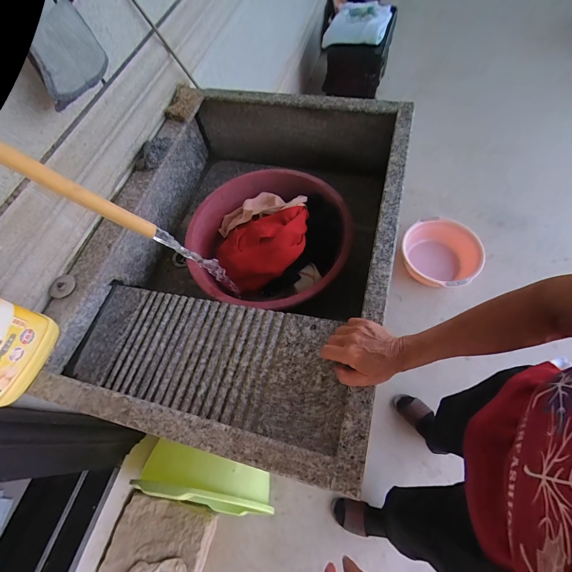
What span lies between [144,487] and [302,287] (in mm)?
607

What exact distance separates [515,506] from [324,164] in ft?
2.91

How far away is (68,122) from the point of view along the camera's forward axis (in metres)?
0.55

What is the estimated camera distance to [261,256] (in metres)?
0.64

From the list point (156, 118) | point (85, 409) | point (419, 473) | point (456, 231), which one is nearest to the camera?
point (85, 409)

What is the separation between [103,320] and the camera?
660mm

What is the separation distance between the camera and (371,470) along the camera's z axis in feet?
3.45

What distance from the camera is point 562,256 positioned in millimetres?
1331

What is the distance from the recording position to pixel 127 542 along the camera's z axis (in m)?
0.91

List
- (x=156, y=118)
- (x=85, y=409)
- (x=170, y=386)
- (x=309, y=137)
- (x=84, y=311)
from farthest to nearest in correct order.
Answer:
1. (x=309, y=137)
2. (x=156, y=118)
3. (x=84, y=311)
4. (x=170, y=386)
5. (x=85, y=409)

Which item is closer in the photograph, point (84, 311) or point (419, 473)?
point (84, 311)

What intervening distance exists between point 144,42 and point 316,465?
87.3 centimetres

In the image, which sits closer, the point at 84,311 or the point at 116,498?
the point at 84,311

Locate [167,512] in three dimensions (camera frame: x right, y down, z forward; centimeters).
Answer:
(-36.6, 69.9, 94.9)

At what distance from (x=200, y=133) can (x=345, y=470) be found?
909mm

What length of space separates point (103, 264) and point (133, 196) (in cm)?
16.8

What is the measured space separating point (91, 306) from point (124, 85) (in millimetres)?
461

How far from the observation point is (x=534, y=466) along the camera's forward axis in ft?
0.88

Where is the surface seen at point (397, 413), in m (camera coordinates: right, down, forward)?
(0.403, 0.458, 1.108)

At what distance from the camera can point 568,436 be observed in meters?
0.24

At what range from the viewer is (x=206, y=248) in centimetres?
75.4

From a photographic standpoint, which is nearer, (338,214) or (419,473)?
(338,214)

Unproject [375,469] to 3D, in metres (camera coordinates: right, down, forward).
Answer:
(0.305, 0.627, 1.053)
